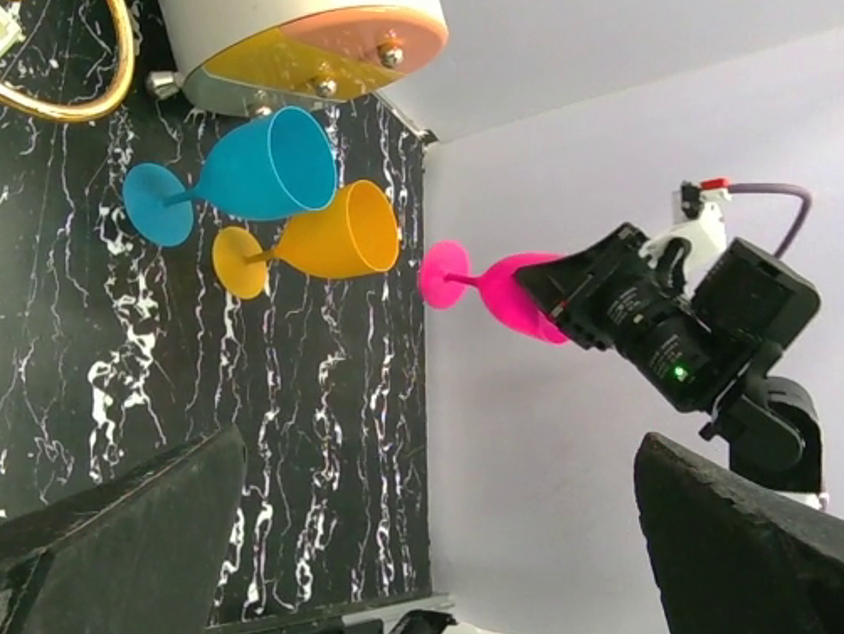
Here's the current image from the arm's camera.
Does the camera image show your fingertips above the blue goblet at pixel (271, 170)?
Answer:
no
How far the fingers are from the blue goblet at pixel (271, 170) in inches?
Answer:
15.3 inches
